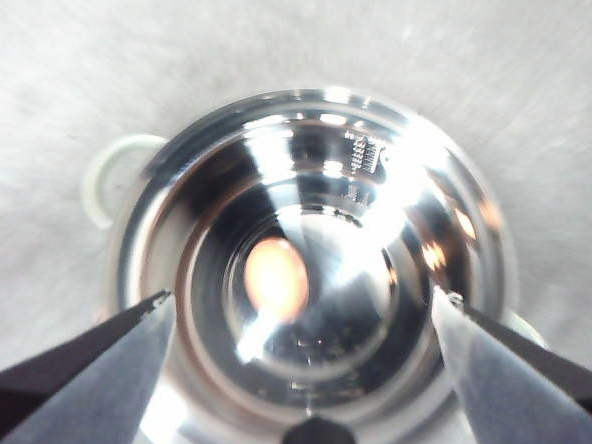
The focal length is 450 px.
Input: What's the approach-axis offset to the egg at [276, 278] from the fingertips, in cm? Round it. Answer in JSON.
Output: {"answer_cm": 20}
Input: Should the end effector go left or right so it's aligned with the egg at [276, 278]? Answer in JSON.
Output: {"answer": "left"}
